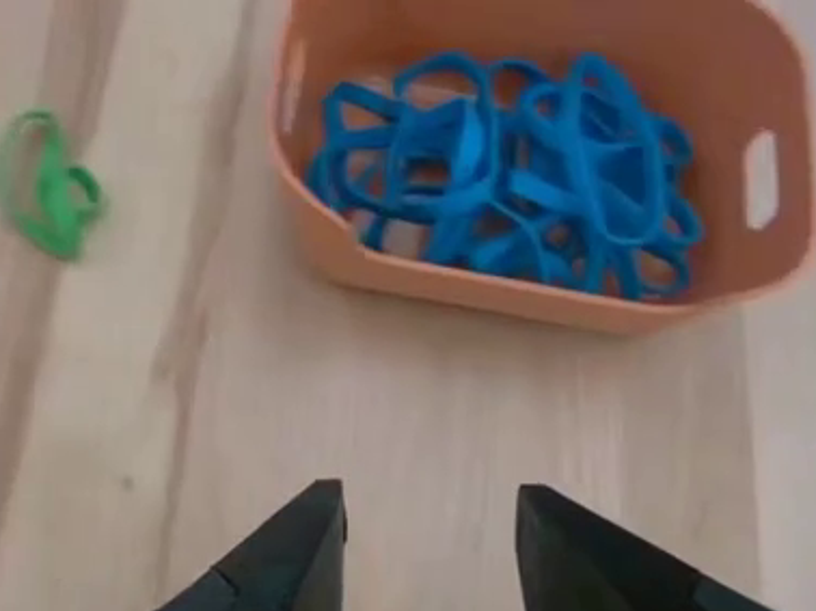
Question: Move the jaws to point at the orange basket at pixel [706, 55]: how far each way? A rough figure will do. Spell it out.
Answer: right ten centimetres / up eight centimetres

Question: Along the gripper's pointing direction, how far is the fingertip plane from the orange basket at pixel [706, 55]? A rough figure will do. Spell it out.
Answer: fifteen centimetres

